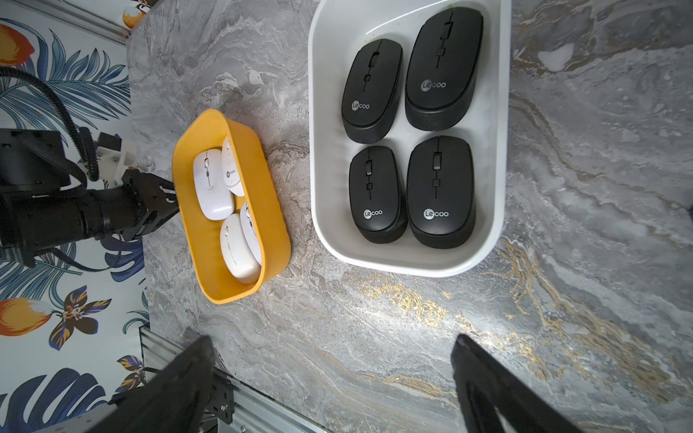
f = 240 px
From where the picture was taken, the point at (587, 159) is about 19.0 cm away.
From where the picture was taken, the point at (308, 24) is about 31.8 cm away.
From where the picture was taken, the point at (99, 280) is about 60.1 cm away.
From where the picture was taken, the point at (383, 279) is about 28.4 cm away.
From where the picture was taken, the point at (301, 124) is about 33.4 cm away.
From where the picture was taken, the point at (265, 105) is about 36.6 cm away.
